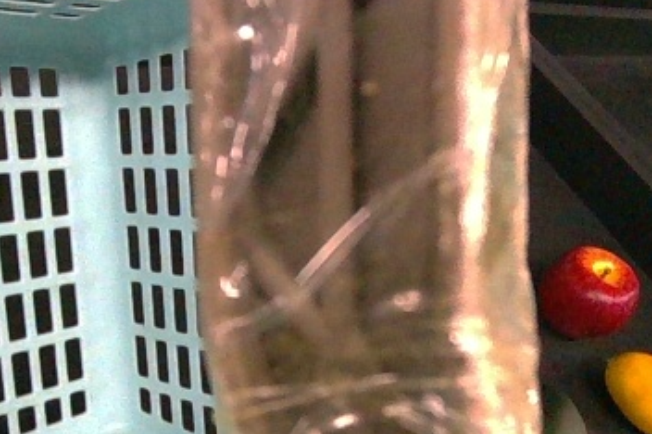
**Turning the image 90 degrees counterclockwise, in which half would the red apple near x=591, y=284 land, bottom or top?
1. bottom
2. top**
2

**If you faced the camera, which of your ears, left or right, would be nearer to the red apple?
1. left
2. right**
1

